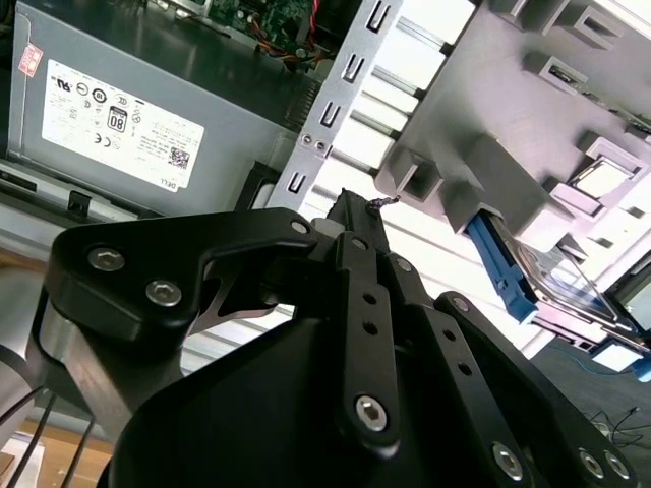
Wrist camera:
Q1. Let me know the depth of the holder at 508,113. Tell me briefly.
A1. Close to 34.0 cm.

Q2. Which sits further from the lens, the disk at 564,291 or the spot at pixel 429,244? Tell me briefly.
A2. The spot at pixel 429,244 is the farther one.

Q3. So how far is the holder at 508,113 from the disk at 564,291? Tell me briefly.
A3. It comes to 15.6 cm.

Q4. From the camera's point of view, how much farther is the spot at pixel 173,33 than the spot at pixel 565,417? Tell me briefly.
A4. Roughly 16.1 cm farther from the camera.

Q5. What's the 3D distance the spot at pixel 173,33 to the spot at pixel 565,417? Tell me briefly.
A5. roughly 27.4 cm

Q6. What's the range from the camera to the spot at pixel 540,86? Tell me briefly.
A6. It's 32.7 cm away.

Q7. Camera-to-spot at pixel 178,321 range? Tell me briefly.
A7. Roughly 7.1 cm.

